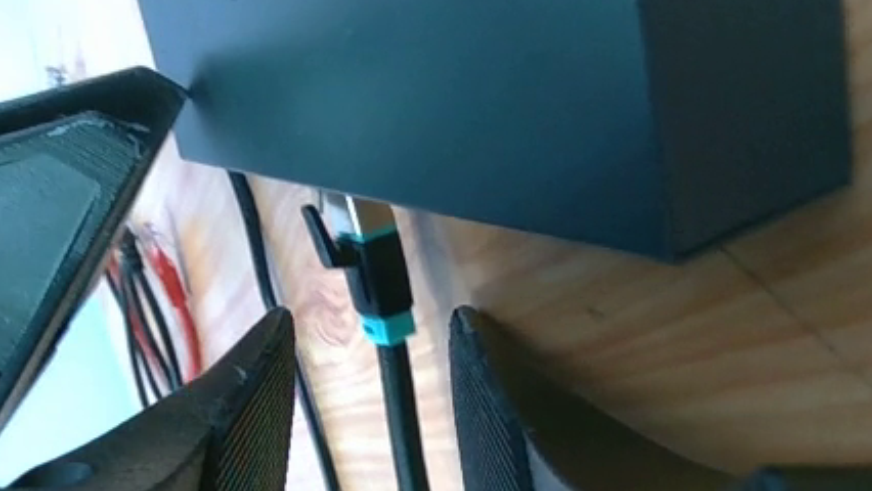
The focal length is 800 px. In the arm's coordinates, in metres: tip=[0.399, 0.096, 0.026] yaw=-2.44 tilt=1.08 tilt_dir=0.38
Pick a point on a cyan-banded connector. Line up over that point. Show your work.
Cyan-banded connector: pixel (359, 242)
Where the gripper would land: (376, 337)
Gap right in the image ≈ -0.005 m
Gap up in the image ≈ 0.019 m
Image right, in the arm's axes = (cos(yaw), sin(yaw)) = (cos(-2.44), sin(-2.44)) = (-0.764, -0.645)
Image up, in the arm's axes = (-sin(yaw), cos(yaw)) = (0.645, -0.764)
Move = gap right × image right + gap up × image up = -0.005 × (-0.764, -0.645) + 0.019 × (0.645, -0.764) = (0.016, -0.011) m
Goal = tip + move = (0.399, 0.096) + (0.016, -0.011) = (0.415, 0.085) m
Distance to move = √(0.016² + (-0.011)²) = 0.019 m
Already lined up (within 0.02 m)? 0.019 < 0.02, so yes
